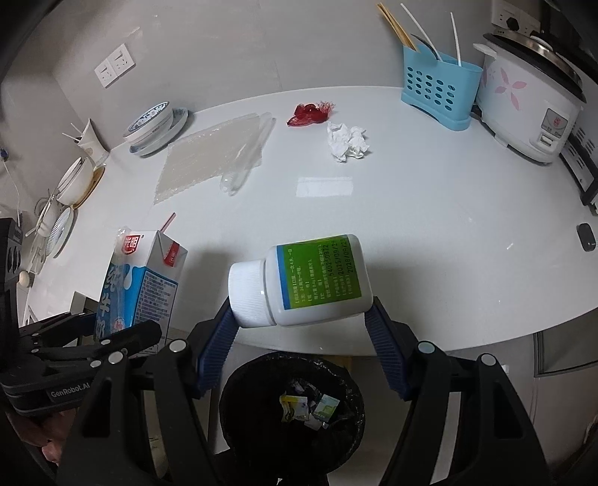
Comparing how far the plate at (150,147) and the black-lined trash bin at (292,408) are from the camera, the nearer is the plate.
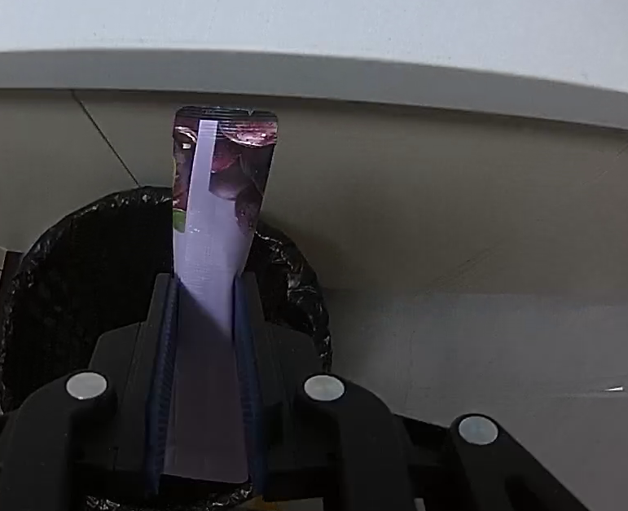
Comparing how far the purple snack wrapper at (221,207) and the spot at pixel (621,221) are from the camera, the nearer is the purple snack wrapper at (221,207).
